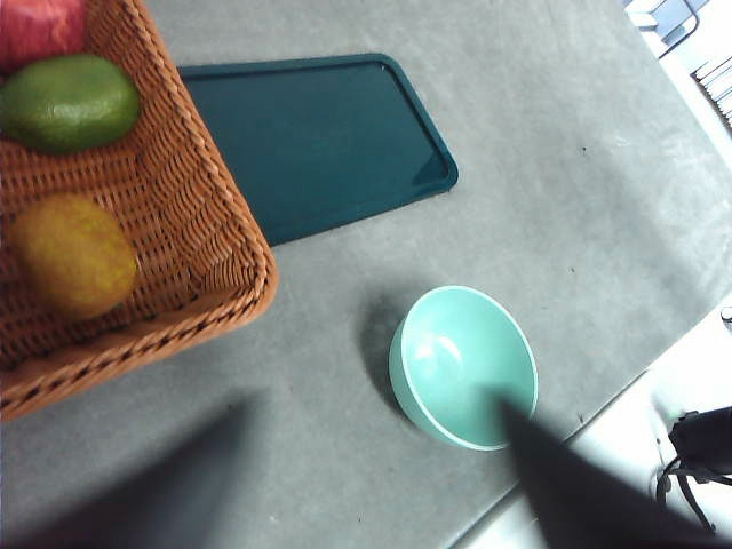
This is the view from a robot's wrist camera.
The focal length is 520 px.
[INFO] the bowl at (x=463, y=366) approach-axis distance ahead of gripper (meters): 0.269
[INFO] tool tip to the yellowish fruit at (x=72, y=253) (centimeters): 22.6
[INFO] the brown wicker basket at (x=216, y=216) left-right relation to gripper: left
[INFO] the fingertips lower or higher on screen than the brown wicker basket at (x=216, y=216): lower
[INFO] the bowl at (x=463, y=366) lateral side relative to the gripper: right
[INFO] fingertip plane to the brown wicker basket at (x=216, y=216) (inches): 8.5
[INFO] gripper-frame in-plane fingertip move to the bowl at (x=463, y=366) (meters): 0.072 to the right, 0.149 down
